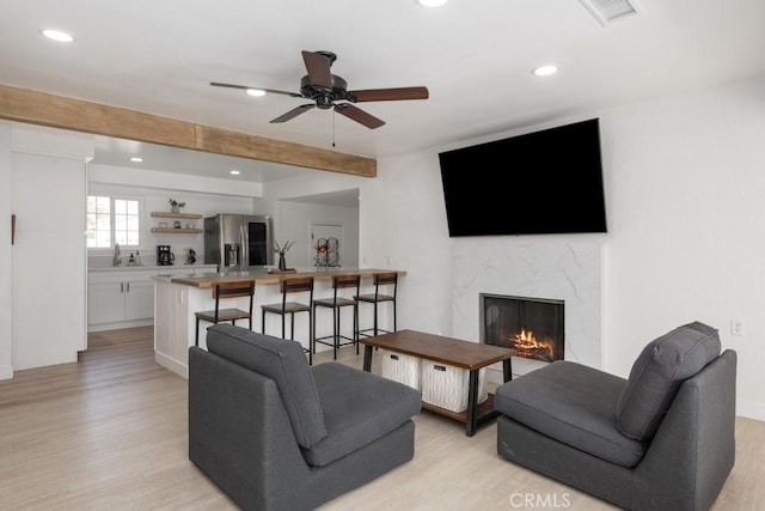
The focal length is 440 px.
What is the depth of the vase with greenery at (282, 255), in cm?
552.3
